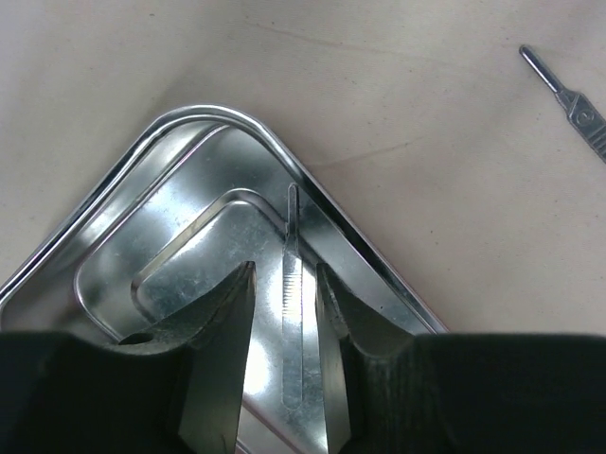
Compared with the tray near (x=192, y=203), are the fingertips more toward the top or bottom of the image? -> bottom
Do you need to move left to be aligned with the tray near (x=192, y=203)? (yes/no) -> yes
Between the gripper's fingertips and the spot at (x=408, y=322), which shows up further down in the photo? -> the spot at (x=408, y=322)
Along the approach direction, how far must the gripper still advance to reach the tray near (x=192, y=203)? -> 3.8 centimetres
